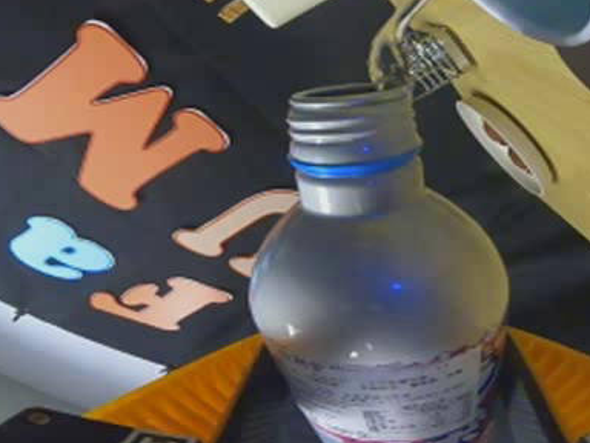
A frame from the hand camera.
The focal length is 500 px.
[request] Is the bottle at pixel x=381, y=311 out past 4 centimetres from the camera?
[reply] Yes
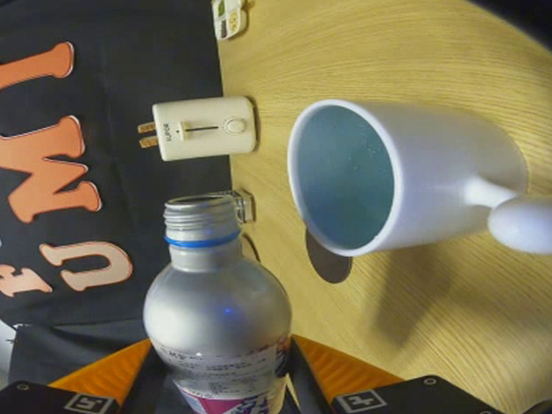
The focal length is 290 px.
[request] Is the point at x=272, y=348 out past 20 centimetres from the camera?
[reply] No
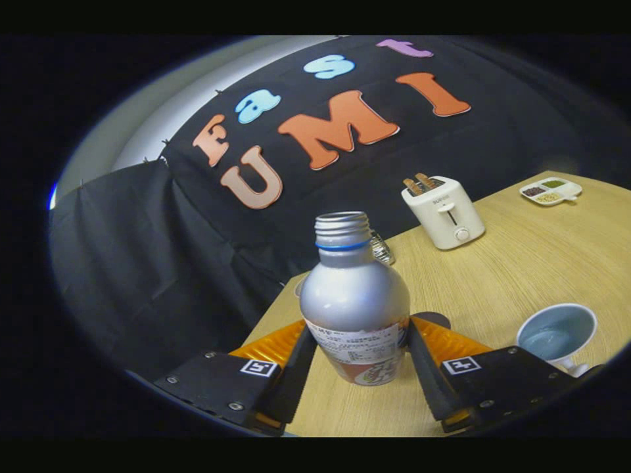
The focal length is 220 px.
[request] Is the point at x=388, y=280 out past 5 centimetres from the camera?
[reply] Yes
